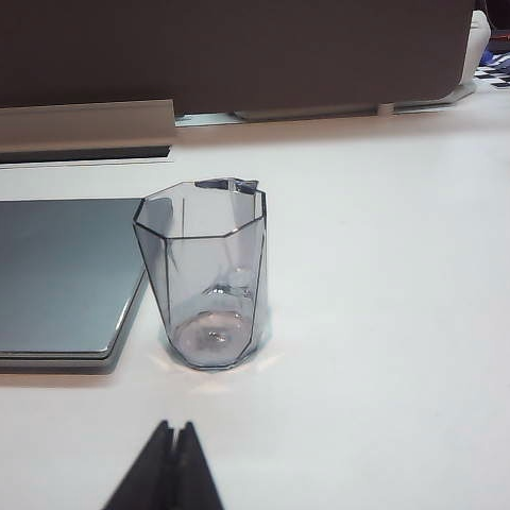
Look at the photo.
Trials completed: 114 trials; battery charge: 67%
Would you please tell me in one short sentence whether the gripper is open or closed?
The gripper looks closed, with its fingertips almost together.
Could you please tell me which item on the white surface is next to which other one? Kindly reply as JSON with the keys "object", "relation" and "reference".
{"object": "clear cup", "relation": "next to", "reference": "closed laptop"}
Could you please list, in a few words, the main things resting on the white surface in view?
Clear faceted cup, closed grey laptop, dark panel
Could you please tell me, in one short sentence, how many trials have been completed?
114 trials have been completed.
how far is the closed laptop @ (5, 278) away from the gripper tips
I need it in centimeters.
33.4 centimeters.
